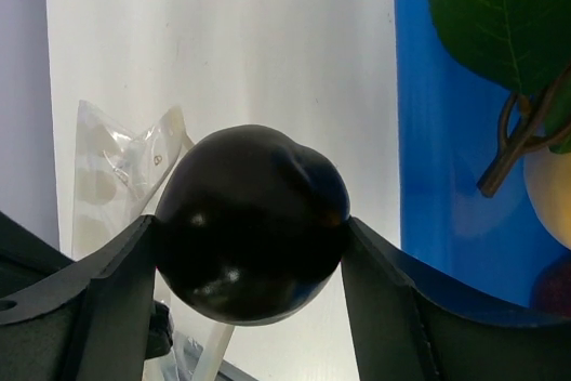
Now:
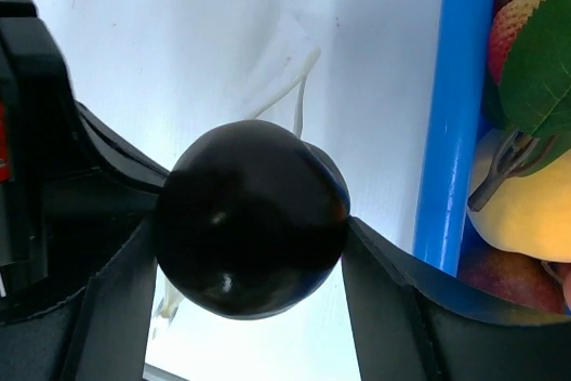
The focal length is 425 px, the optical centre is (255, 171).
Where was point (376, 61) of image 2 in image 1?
hidden
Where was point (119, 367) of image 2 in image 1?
on the gripper
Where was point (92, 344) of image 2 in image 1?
on the gripper
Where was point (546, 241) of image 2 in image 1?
out of view
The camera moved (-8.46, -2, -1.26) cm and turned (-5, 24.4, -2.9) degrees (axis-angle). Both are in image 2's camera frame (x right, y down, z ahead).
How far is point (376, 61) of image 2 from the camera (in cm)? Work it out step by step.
Same point in image 1: hidden, so can't triangulate
Estimated depth: about 28.7 cm
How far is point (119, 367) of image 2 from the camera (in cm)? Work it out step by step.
Same point in image 1: it moves with the camera, so can't triangulate
Estimated depth: about 9.9 cm
